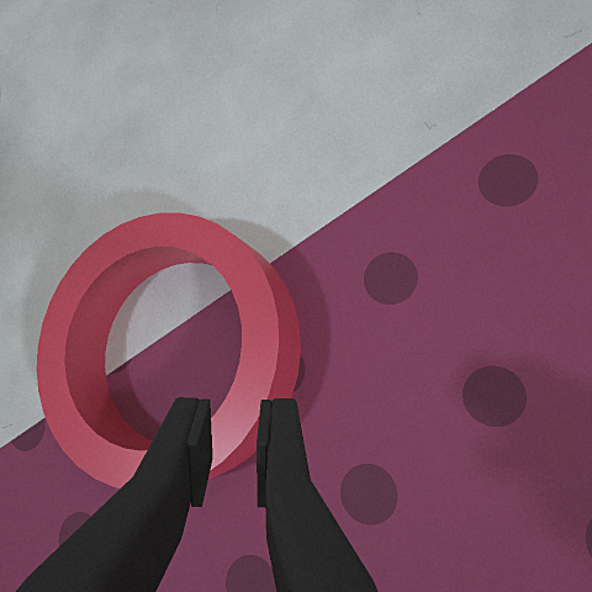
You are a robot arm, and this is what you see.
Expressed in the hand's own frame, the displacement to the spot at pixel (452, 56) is 3 in right, 3 in up and 5 in forward.
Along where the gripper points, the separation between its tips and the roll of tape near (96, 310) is 5 in.
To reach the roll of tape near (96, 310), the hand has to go left.
